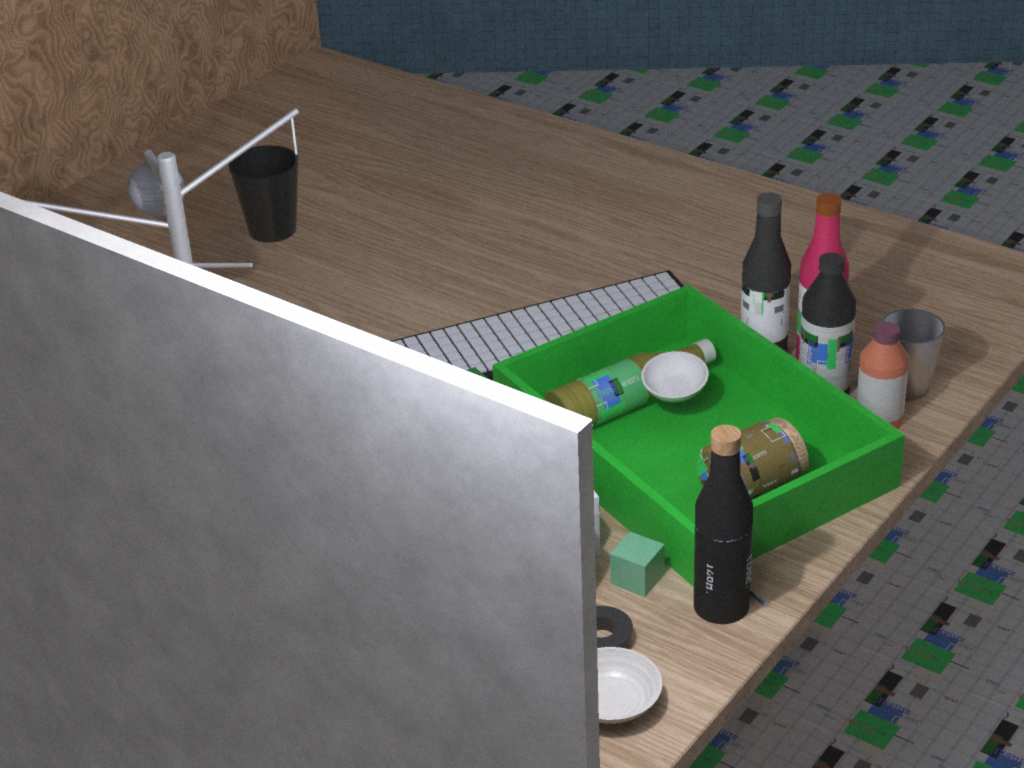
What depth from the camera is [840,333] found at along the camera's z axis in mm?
2288

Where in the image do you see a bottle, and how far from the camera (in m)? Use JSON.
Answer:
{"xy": [884, 374], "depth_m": 2.246}

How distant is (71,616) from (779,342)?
92.3 centimetres

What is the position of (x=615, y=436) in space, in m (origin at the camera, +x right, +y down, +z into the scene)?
(0.125, 0.063, 2.308)

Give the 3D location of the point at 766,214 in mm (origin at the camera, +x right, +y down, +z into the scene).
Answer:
(307, -204, 2302)

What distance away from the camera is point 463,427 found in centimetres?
154.7

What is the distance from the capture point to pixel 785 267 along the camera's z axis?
92.10 inches

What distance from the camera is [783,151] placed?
166.93 inches

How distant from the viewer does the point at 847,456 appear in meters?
2.139

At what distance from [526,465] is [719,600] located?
1.829ft

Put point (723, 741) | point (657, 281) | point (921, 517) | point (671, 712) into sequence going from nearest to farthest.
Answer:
point (671, 712)
point (657, 281)
point (723, 741)
point (921, 517)

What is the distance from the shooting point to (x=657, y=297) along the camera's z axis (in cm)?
242.4

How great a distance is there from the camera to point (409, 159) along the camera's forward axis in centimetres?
290.7

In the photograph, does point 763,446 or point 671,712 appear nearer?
point 671,712

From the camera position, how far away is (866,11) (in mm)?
4494

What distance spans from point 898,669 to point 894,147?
1665 mm

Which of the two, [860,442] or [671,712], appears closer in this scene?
[671,712]

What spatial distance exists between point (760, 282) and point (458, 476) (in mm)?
859
